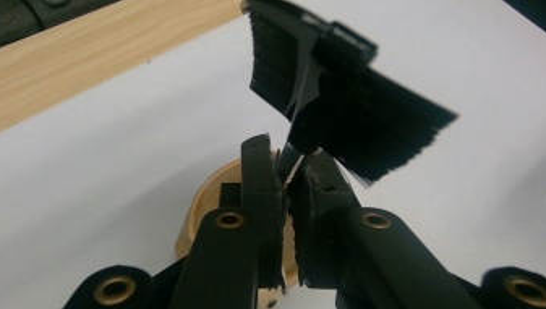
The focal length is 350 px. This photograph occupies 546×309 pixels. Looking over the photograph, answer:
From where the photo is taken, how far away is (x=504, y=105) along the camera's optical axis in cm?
35.3

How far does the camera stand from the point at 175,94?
289 mm

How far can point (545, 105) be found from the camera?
1.189 ft

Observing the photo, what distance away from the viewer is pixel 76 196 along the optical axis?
23.9cm

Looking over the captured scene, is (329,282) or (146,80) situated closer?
(329,282)

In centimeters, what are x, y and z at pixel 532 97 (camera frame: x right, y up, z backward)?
(25.7, 5.7, -36.4)

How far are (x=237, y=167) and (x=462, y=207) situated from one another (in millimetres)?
206

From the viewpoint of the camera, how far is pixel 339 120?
76mm

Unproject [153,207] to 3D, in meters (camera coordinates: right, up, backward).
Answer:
(-0.085, -0.038, -0.246)

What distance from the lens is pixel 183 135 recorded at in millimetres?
275

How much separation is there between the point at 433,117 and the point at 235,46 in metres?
0.28

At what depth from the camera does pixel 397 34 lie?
36.8cm

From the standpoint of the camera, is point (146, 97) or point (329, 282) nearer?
point (329, 282)

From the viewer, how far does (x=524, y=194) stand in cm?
31.3

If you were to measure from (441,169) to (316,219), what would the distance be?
26.3 cm

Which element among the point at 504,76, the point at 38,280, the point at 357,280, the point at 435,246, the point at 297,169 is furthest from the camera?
the point at 504,76

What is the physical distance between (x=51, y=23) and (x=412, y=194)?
127.7 centimetres

